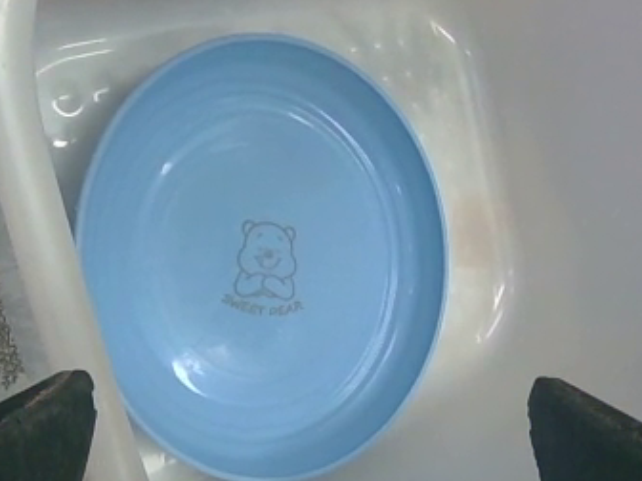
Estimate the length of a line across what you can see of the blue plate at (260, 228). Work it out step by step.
Physical size ~ 20.0 cm
Edges: (201, 46), (334, 466)
Apparent size = sqrt((334 - 201)**2 + (466 - 46)**2) = 441 px
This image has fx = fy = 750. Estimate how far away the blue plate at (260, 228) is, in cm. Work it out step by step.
Depth = focal length * physical size / apparent size = 750 * 20.0 / 441 = 34.0 cm
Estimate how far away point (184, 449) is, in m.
0.312
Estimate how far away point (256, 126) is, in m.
0.344
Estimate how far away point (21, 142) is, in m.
0.157
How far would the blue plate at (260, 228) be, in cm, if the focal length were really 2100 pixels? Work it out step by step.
Depth = focal length * physical size / apparent size = 2100 * 20.0 / 441 = 95.2 cm
